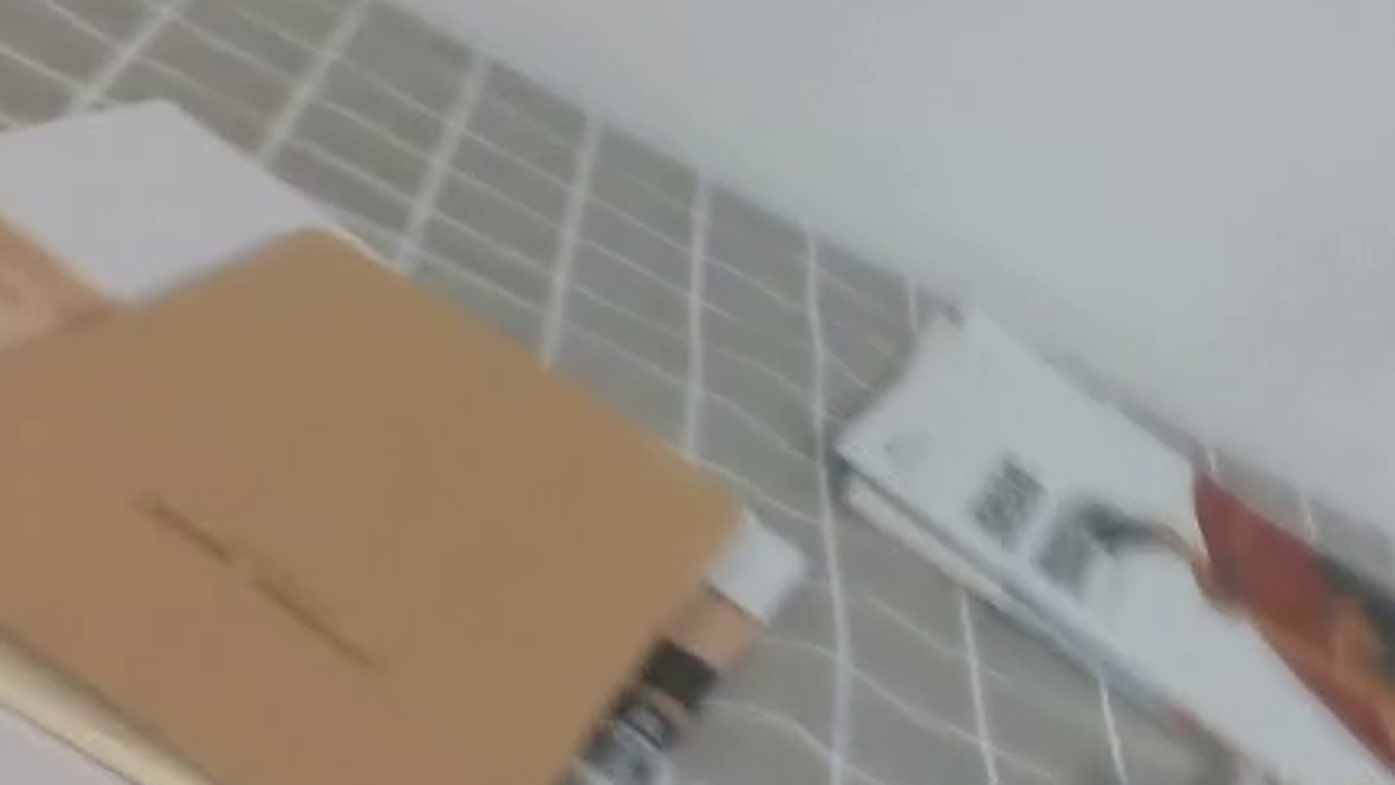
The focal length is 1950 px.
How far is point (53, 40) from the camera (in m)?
0.565
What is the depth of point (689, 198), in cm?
73.7
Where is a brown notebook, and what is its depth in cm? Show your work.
Pixel: (360, 560)
Endpoints: (53, 340), (589, 729)
Span in pixels = sqrt((589 - 53)**2 + (729 - 340)**2) = 662 px
Physical span ~ 14.1 cm
Distance from the camera = focal length * physical span / span in pixels = 1950 * 14.1 / 662 = 41.5 cm
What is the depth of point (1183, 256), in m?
0.797
